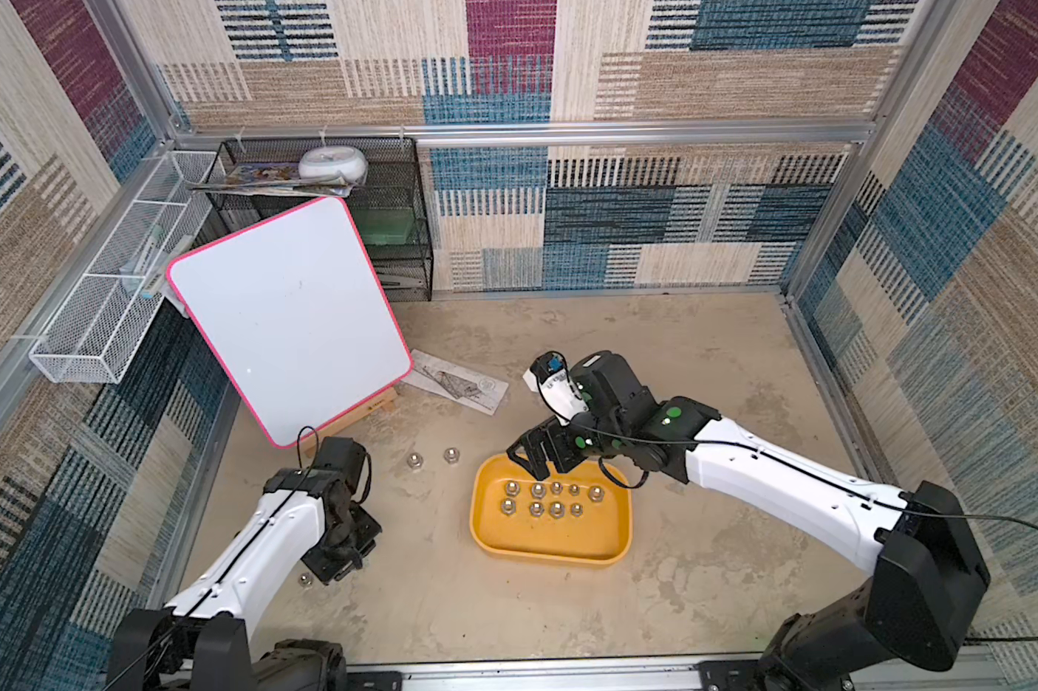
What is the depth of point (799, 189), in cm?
108.3
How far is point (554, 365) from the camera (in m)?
0.721
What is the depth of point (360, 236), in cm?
91.5
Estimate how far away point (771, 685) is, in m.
0.661
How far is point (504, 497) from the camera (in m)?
0.925
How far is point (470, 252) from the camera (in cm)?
118.5
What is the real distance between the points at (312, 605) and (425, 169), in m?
0.751
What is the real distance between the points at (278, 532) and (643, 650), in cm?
54.6
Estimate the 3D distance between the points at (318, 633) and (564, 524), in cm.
39.8
